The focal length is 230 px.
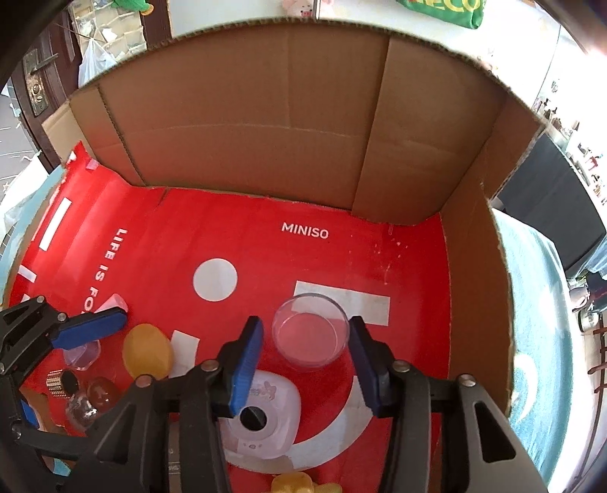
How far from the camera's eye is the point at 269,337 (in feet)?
0.447

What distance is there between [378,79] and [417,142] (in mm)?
43

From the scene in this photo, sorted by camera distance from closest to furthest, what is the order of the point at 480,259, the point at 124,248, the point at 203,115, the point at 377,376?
the point at 377,376 < the point at 480,259 < the point at 203,115 < the point at 124,248

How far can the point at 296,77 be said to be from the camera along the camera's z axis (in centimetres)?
9.1

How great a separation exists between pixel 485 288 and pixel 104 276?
26.9cm

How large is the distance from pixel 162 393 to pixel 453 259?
0.543 feet

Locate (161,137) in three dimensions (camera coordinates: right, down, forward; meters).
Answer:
(-0.112, -0.098, 0.137)

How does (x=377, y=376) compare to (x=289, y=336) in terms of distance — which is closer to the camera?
(x=377, y=376)

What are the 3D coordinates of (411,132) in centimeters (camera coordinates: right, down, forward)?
(5.9, -7.2, 10.3)

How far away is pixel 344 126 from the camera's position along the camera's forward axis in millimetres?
113

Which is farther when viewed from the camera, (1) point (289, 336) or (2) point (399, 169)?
(2) point (399, 169)

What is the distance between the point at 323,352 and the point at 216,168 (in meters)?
0.153

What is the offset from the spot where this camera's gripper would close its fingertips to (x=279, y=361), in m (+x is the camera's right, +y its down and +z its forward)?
(-0.016, 0.022, 0.000)

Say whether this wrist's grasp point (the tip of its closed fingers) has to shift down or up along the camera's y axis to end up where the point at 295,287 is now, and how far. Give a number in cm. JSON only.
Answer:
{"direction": "up", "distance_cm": 2.0}

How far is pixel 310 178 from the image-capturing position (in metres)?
0.155

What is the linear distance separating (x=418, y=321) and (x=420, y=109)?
126mm

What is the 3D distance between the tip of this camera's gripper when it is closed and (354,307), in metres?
0.037

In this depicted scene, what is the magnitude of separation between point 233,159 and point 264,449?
18.3 cm

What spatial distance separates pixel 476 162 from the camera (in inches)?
3.92

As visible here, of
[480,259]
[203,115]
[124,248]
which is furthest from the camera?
[124,248]

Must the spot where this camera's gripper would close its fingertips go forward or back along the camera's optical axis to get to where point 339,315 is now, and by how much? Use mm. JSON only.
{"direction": "back", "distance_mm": 24}

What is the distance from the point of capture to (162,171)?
6.79 inches

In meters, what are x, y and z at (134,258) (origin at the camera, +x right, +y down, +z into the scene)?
(-0.140, -0.004, 0.155)

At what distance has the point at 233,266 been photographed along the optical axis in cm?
15.6

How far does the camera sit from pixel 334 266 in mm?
160

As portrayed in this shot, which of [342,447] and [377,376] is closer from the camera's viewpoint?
[377,376]

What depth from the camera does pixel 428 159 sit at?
11.4 cm
